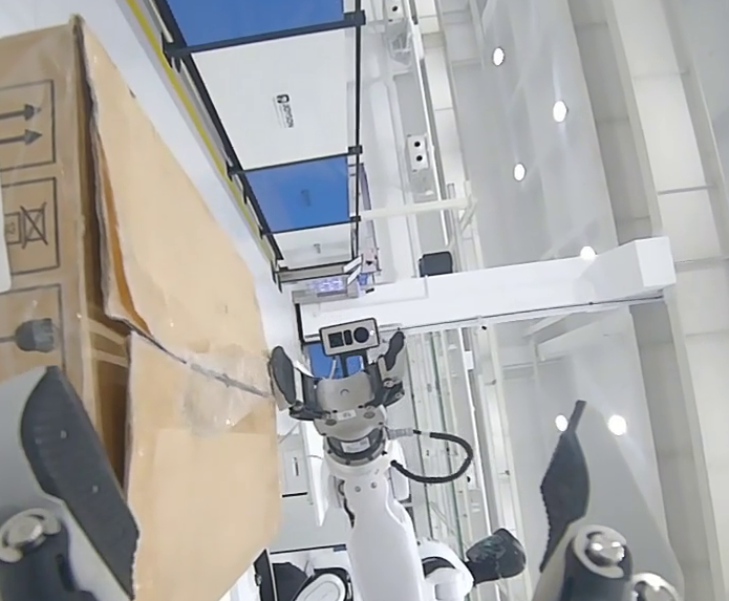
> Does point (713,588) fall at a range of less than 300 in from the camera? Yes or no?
yes
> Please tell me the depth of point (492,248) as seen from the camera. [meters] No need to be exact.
It's 6.72 m away.
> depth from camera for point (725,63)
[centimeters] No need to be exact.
It's roughly 471 cm from the lens.
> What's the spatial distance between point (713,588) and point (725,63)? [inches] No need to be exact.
~188 in
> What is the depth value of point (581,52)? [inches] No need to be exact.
The camera is 225 in from point (581,52).
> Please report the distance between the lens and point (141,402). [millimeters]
Somewhere near 170 mm.
